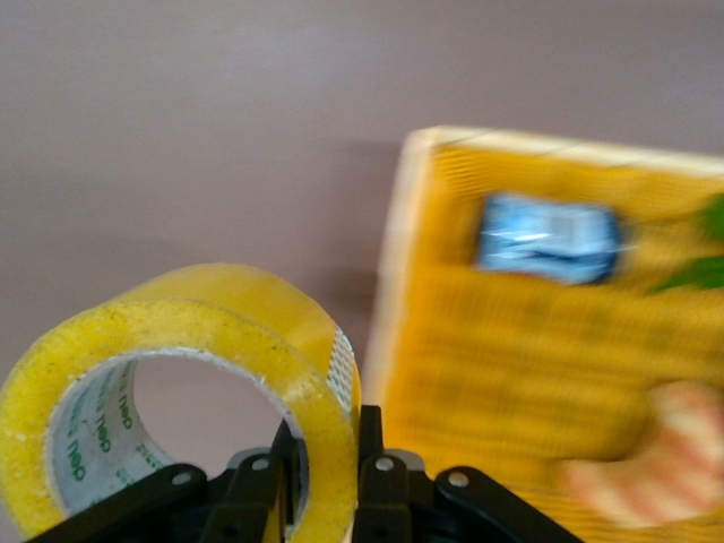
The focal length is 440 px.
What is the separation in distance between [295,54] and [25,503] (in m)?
0.255

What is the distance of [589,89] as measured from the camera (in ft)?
0.864

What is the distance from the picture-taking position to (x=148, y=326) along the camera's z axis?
0.112 meters

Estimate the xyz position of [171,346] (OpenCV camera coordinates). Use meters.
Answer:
(-0.050, 0.019, 0.113)

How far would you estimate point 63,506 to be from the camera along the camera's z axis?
0.124 m

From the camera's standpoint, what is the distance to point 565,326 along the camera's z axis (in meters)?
0.299

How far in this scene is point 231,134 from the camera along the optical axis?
0.285 metres

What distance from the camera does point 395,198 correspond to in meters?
0.286

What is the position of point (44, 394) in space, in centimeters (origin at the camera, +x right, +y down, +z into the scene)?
(-8.5, 3.2, 11.5)

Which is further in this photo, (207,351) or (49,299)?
(49,299)

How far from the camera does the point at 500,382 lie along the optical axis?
0.313 meters

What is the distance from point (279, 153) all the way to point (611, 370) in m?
0.272

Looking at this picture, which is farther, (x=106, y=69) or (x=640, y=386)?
(x=640, y=386)

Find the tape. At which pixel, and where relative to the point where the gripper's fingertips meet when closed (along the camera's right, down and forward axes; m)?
[170,351], offset (-0.040, -0.039, -0.050)

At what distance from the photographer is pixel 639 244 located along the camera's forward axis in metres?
0.281

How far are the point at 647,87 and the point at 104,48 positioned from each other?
1.111 ft

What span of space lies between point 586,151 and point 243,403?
0.937 ft

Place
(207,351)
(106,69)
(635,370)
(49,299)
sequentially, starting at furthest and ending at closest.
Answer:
1. (49,299)
2. (635,370)
3. (106,69)
4. (207,351)
